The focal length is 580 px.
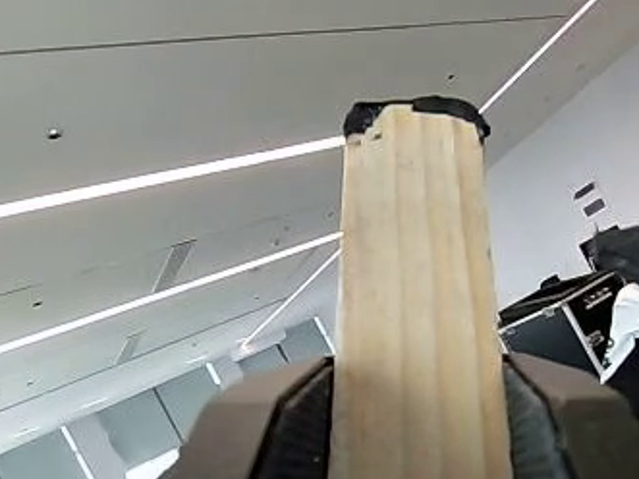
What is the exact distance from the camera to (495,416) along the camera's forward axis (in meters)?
0.09

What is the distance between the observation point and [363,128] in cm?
12.4

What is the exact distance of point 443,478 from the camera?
0.08 metres

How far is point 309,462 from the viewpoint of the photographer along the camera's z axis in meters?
0.08

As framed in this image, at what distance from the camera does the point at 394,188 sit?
0.12 m

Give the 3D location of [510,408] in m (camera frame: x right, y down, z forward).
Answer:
(0.029, 0.026, 0.085)

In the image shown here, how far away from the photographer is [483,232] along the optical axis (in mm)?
109

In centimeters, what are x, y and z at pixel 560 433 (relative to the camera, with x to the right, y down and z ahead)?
(2.9, 2.3, 6.5)

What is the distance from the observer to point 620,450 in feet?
0.20

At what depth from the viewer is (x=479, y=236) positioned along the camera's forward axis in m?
0.11

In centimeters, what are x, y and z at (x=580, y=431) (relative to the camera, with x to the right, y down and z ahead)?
(3.1, 2.3, 6.4)

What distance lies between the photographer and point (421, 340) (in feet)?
0.31
